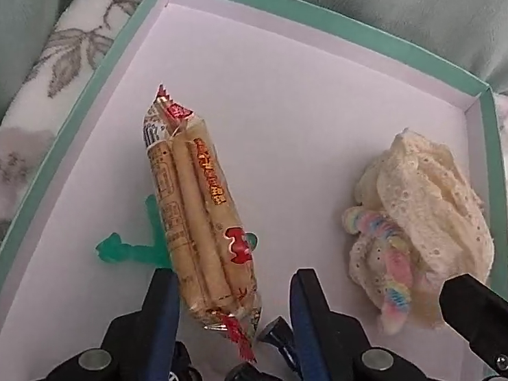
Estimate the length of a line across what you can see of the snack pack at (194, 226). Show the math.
Real size ~ 2.5 cm
Edge pixels: (165, 235), (237, 214)
Size in the image = sqrt((237 - 165)**2 + (235 - 214)**2) = 75 px
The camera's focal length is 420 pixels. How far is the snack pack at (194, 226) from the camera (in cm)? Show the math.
Depth = focal length * real size / size in the image = 420 * 2.5 / 75 = 14.0 cm
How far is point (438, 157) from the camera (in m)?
0.180
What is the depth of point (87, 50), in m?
0.234
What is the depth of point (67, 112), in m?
0.213
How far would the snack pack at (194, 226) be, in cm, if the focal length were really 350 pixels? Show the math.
Depth = focal length * real size / size in the image = 350 * 2.5 / 75 = 11.7 cm
